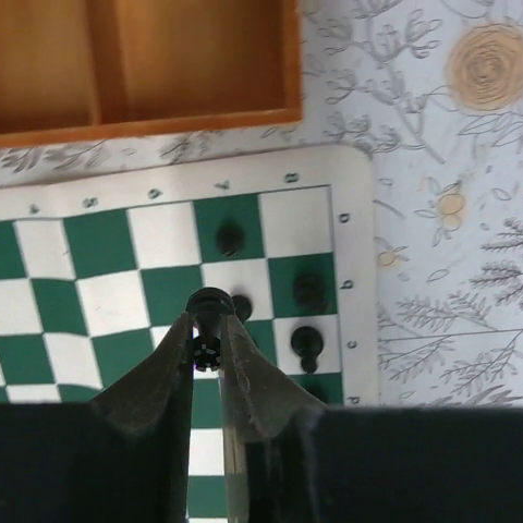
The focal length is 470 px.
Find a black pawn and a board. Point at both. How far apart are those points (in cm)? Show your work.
Black pawn: pixel (304, 338), depth ~ 26.6 cm
Board: pixel (76, 260), depth ~ 27.7 cm
Difference across the image ~ 13.9 cm
Depth difference = 27.7 - 26.6 = 1.1 cm
Straight-line distance = sqrt(difference across the image**2 + depth difference**2) = sqrt(13.9**2 + 1.1**2) = 13.9 cm
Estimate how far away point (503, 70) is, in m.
0.22
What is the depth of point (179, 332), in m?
0.12
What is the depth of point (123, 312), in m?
0.28
